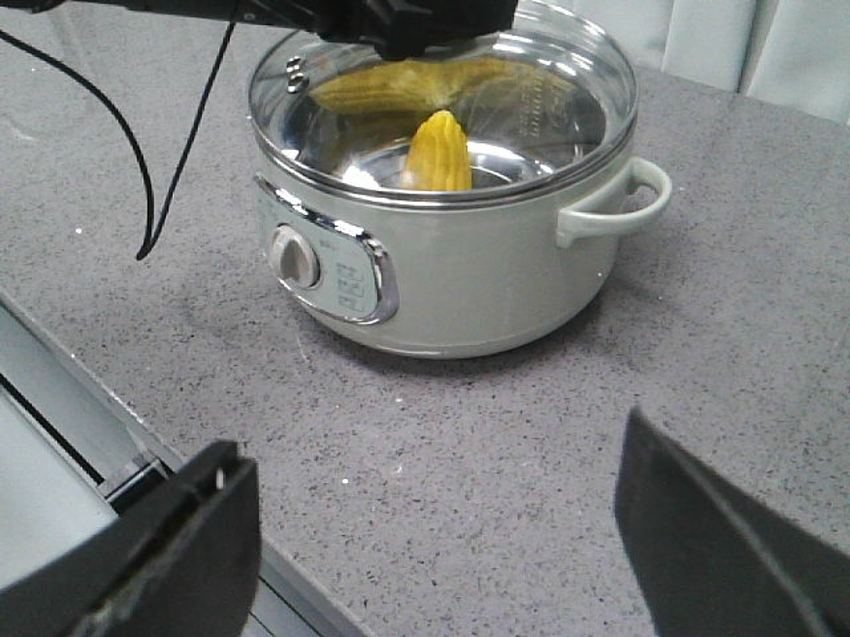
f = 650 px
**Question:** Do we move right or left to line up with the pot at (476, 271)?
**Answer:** Right.

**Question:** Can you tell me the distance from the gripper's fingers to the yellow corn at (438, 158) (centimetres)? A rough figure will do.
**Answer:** Approx. 34 centimeters.

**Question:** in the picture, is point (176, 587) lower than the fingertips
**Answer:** Yes.

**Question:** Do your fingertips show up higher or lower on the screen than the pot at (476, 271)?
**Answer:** Lower.

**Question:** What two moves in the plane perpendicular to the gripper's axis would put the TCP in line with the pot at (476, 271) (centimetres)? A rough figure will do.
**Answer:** Right: 3 centimeters, down: 4 centimeters.

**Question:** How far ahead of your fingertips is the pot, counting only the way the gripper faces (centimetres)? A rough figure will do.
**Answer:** Approx. 24 centimeters.

